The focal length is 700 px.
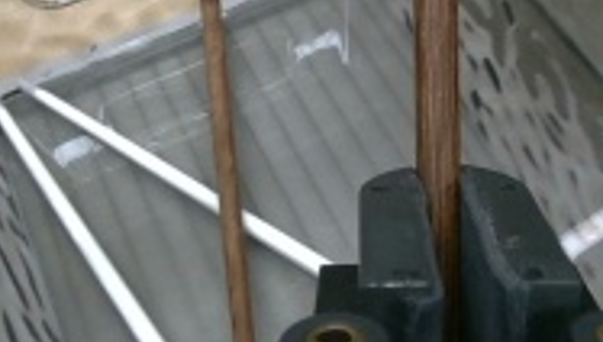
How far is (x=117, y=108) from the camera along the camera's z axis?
25.7 centimetres

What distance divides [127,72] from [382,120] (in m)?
0.096

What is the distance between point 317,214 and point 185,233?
0.043m

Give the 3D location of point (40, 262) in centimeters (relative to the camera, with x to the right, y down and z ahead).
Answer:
(-8.1, 2.9, 23.1)

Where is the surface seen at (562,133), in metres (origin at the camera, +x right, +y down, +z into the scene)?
(0.070, -0.010, 0.182)

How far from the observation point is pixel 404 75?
252 mm

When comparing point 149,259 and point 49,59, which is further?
point 49,59

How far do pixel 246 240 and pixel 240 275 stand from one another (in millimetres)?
20

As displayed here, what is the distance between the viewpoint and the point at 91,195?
0.791 feet

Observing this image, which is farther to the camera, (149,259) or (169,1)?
(169,1)

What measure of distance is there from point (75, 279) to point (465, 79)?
14.0cm

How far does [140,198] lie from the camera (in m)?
0.238

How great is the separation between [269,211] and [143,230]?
41 mm

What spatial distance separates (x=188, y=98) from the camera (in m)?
0.256

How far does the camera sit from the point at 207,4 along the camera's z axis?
0.262m

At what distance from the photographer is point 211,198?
229 millimetres

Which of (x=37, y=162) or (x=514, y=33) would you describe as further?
(x=37, y=162)

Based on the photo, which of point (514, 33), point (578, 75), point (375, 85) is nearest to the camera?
point (578, 75)

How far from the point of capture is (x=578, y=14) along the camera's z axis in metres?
0.202

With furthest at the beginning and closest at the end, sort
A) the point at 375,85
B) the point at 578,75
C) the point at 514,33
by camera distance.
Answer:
the point at 375,85 → the point at 514,33 → the point at 578,75

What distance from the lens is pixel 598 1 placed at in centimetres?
19.1

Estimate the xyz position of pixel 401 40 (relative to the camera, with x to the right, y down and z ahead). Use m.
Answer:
(0.038, -0.049, 0.260)

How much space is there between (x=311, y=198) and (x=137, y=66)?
86 mm
